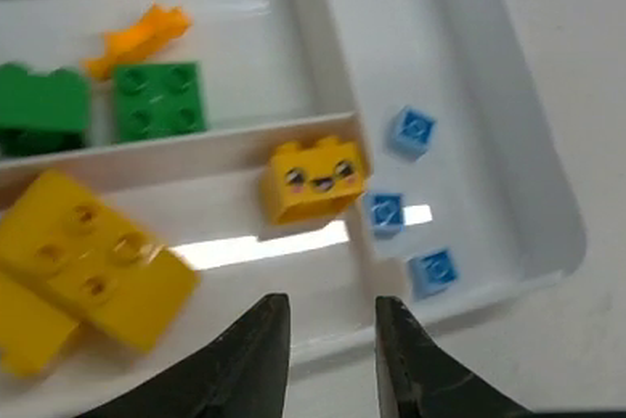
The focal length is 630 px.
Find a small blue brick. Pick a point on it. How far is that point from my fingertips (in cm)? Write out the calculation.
Where the fingertips would meet: pixel (340, 309), depth ≈ 14.9 cm
Small blue brick: pixel (384, 206), depth ≈ 25.6 cm
Forward = object depth - fingertip depth = 25.6 - 14.9 = 10.7 cm
Right of the fingertips ≈ 1.4 cm
Down from the fingertips ≈ -3.0 cm
Total distance = √(forward² + right² + down²) = √(10.7² + 1.4² + (-3.0)²) = 11.2 cm
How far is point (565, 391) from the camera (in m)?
0.281
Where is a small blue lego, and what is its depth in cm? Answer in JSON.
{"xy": [413, 127], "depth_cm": 27.3}
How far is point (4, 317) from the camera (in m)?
0.184
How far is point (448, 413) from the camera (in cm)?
7.9
